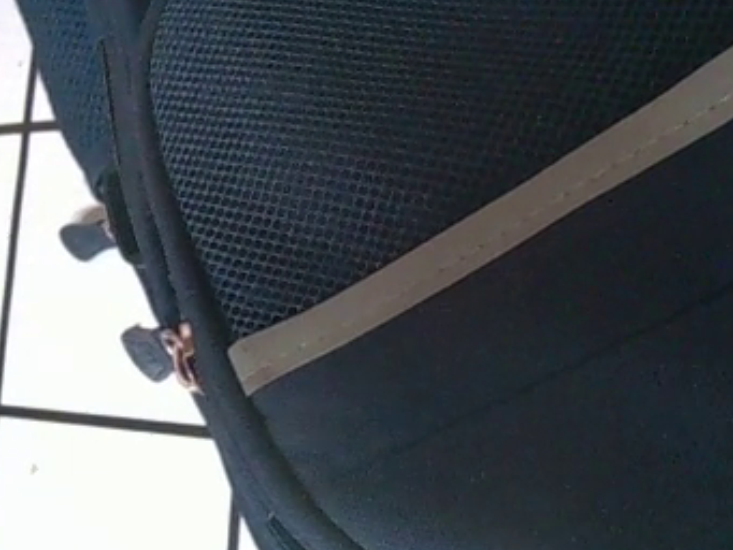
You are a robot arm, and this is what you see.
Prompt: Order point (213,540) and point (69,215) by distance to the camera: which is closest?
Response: point (213,540)

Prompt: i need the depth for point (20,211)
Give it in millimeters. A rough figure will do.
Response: 301 millimeters

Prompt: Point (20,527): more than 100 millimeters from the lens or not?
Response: yes

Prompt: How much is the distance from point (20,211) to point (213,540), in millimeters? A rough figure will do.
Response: 136 millimeters

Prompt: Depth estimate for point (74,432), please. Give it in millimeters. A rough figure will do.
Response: 280 millimeters

